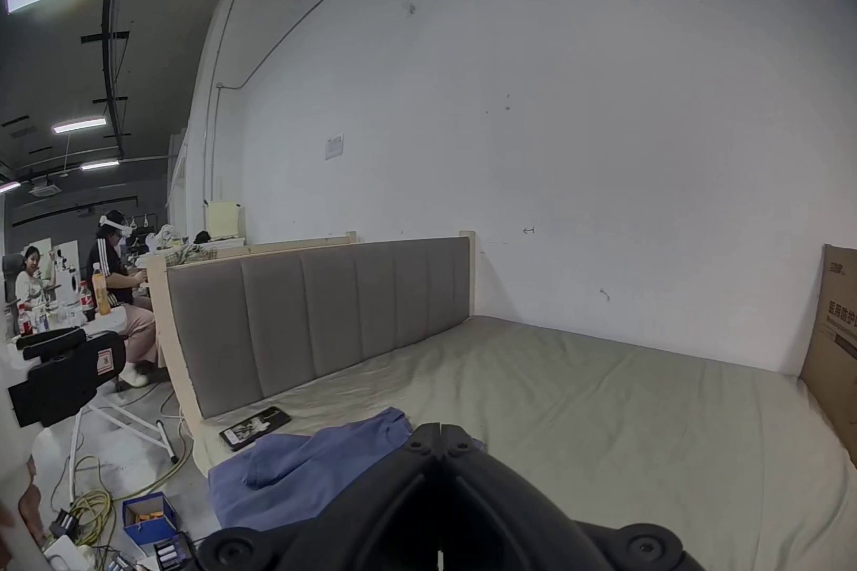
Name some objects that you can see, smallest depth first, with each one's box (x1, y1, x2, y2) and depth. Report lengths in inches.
- blue folded cloth: [209, 408, 413, 530]; 15.2 in
- black smartphone: [220, 406, 291, 451]; 18.7 in

